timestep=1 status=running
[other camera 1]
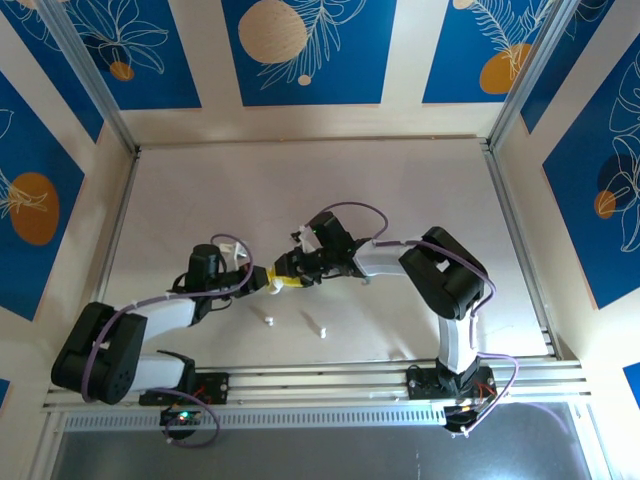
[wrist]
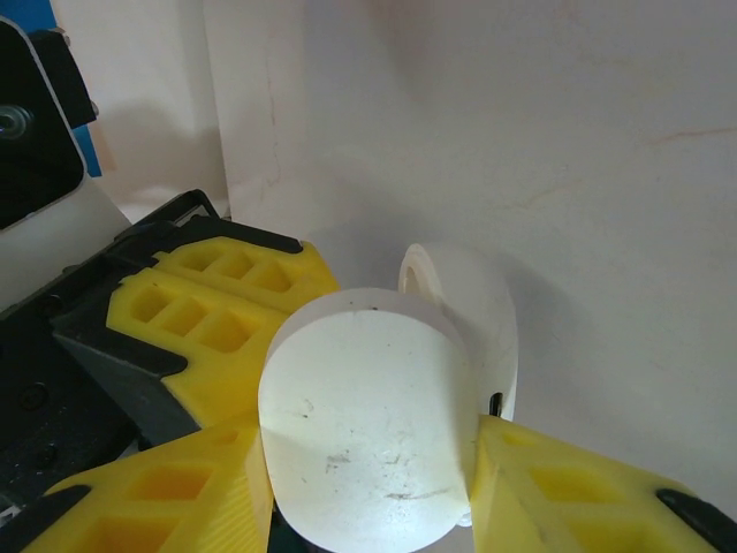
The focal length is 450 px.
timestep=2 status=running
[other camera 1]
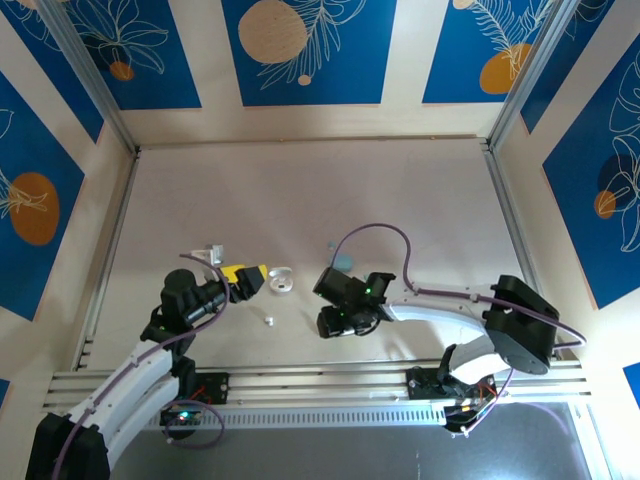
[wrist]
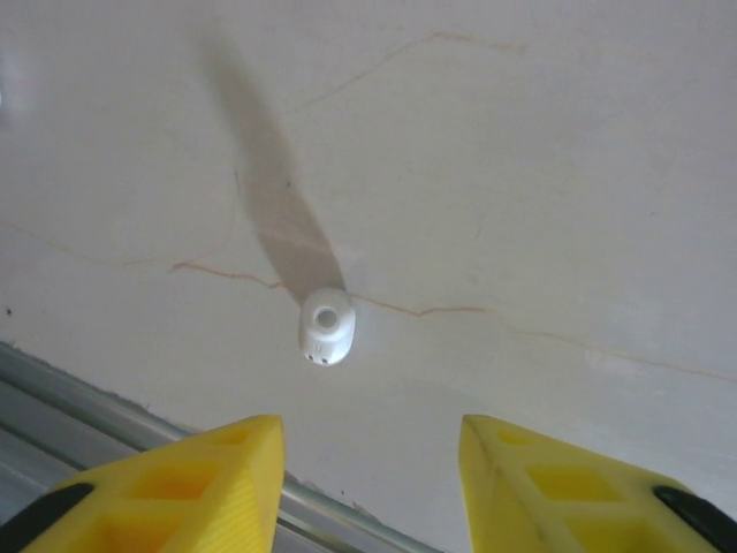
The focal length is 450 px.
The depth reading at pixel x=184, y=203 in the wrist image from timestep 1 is 0.162m.
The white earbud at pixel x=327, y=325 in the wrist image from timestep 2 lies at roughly 0.121m from the camera.
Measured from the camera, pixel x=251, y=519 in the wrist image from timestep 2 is 0.072m away.
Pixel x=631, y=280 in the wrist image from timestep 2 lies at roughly 0.103m from the camera.
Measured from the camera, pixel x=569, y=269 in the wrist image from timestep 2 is 0.107m away.
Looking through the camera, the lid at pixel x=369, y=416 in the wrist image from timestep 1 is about 0.076m away.
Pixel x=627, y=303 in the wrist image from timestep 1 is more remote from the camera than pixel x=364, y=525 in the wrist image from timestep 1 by 0.020m.
